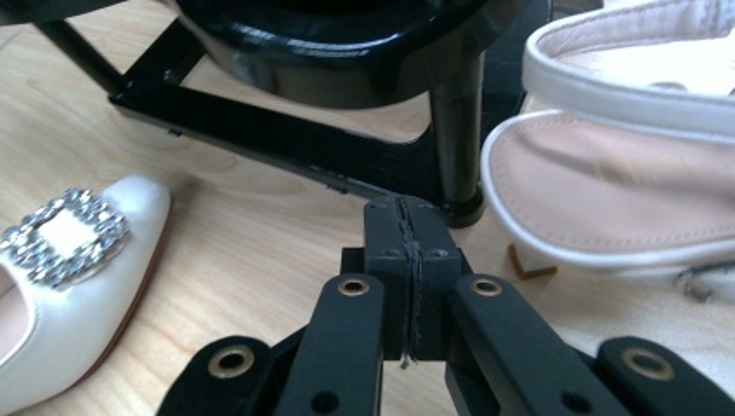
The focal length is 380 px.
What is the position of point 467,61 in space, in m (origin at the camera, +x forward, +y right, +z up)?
(0.095, 0.025, 0.037)

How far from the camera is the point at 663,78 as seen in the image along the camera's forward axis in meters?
0.182

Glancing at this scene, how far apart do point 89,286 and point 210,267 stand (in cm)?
5.1

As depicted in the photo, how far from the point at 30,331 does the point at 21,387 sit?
0.025m

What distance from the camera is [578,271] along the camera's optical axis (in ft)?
0.494

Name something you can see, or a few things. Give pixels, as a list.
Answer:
- sandal (609, 182)

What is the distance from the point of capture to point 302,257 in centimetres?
18.4

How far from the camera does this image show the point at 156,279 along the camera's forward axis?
0.648 ft

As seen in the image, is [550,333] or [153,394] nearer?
[550,333]

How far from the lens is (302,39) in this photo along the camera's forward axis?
3.61 inches

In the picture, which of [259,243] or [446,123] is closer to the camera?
[446,123]

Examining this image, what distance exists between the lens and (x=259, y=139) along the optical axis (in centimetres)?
21.2

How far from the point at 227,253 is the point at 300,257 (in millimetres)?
41

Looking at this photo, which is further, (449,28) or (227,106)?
(227,106)

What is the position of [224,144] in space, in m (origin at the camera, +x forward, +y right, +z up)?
(0.224, -0.085, 0.038)

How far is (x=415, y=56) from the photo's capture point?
0.292 ft

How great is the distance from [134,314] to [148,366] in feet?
0.098

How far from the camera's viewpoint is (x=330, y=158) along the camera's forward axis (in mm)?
194
